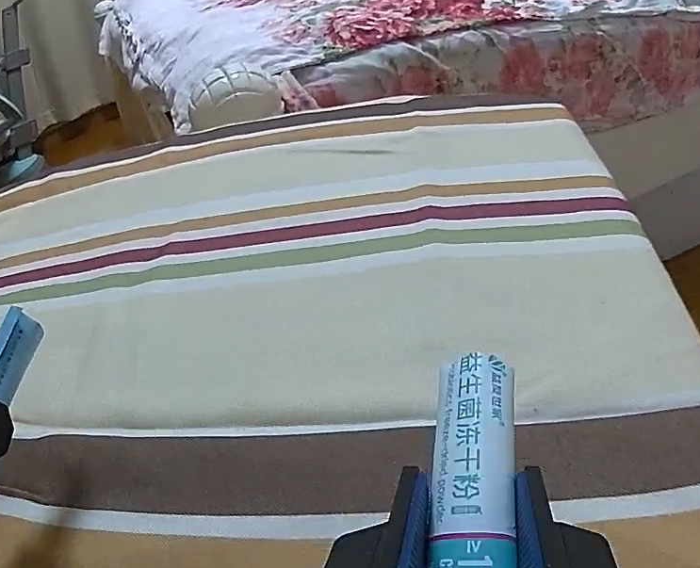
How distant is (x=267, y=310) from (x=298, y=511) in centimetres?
9.5

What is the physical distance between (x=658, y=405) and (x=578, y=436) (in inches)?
1.16

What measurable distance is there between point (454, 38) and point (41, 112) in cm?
252.7

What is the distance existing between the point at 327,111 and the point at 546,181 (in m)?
0.183

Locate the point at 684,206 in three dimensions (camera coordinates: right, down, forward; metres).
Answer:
(0.696, -0.180, 1.078)

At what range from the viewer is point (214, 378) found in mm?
212

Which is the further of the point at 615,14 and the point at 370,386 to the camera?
the point at 615,14

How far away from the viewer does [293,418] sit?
0.189 meters

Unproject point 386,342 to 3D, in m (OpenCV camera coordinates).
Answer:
(0.013, 0.021, 0.208)

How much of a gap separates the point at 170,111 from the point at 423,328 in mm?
500

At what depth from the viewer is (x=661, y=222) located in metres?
1.079

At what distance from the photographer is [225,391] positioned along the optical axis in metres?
0.205

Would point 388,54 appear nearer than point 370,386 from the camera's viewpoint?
No

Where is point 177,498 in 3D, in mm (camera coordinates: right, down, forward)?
(-58, 67, 173)

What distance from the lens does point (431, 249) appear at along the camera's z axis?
24.6cm

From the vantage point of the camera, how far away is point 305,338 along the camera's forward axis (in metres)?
0.218

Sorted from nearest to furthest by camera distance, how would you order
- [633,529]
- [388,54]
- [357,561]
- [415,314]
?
[357,561]
[633,529]
[415,314]
[388,54]

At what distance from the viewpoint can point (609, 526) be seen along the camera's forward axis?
0.136 meters

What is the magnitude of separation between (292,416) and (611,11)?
779 millimetres

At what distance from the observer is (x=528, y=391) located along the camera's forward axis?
17.8cm

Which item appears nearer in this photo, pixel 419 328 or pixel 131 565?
pixel 131 565

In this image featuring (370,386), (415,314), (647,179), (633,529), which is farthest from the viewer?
(647,179)

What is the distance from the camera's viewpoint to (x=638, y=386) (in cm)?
16.9
